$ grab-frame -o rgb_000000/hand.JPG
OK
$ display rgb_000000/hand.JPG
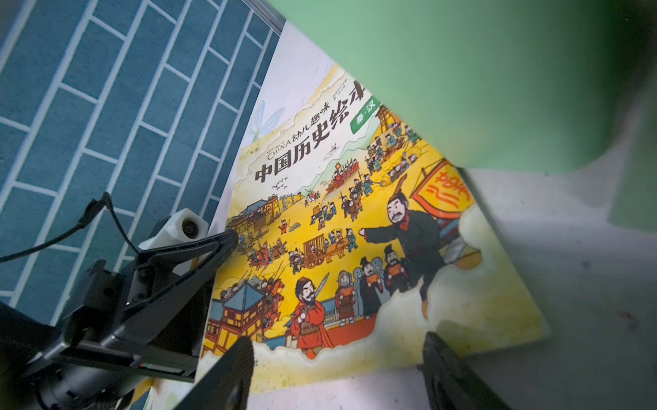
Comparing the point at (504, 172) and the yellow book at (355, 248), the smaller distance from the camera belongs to the point at (504, 172).
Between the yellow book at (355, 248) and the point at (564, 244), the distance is 87 mm.
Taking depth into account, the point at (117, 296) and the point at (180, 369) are 61 mm apart.
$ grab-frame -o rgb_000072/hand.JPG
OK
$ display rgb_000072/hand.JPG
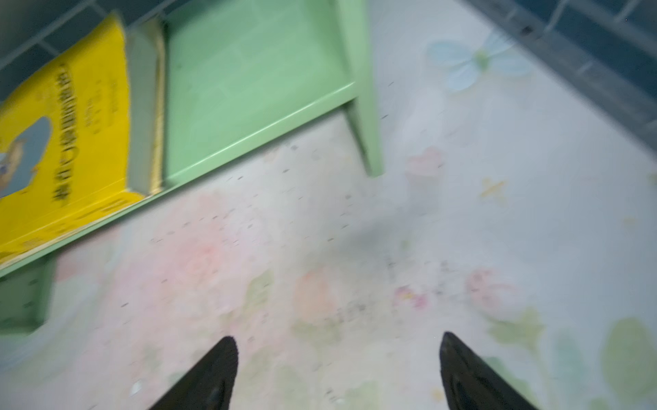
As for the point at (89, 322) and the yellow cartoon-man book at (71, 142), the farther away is the point at (89, 322).
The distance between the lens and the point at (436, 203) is 230 mm.
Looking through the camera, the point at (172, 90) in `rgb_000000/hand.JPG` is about 362 mm away.
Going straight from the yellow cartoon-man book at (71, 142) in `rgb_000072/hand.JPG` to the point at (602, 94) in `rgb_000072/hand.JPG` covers 457 mm.
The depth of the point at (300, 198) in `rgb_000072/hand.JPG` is 274 mm.
